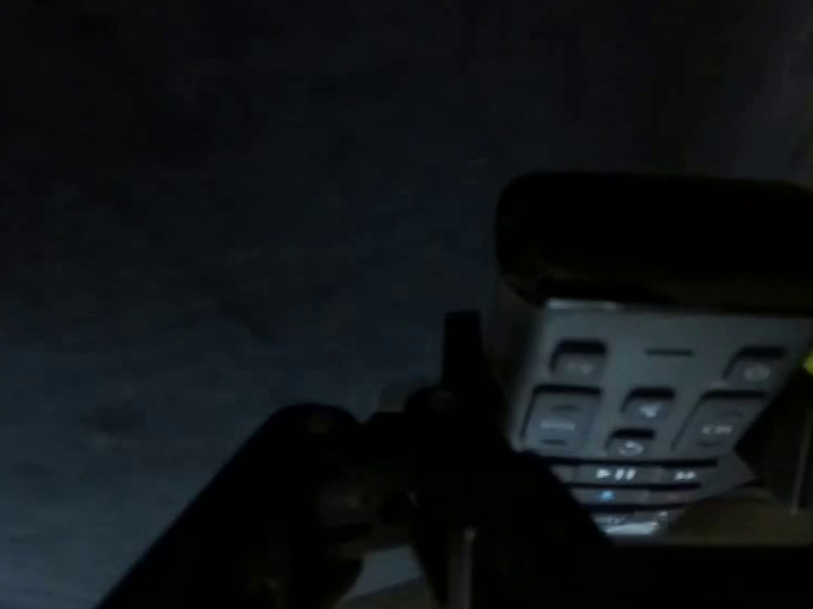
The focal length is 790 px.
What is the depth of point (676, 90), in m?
0.192
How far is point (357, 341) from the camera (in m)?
0.211
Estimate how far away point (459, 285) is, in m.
0.208
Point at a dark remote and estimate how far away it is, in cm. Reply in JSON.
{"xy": [681, 278], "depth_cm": 11.1}
